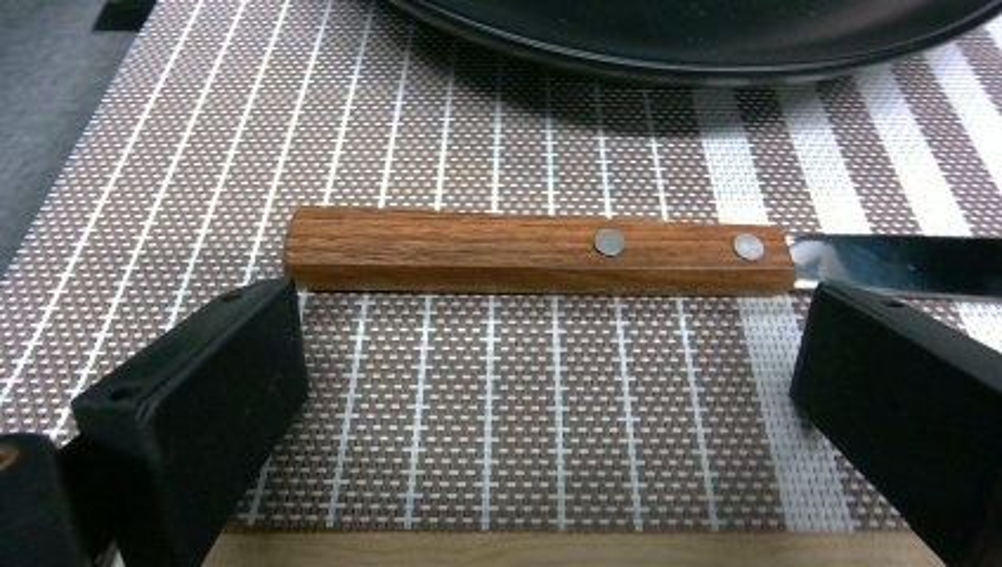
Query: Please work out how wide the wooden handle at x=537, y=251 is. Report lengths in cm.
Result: 1.5 centimeters
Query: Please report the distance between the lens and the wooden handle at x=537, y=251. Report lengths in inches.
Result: 3.9 inches
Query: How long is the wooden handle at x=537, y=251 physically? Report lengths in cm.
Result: 9.7 centimeters
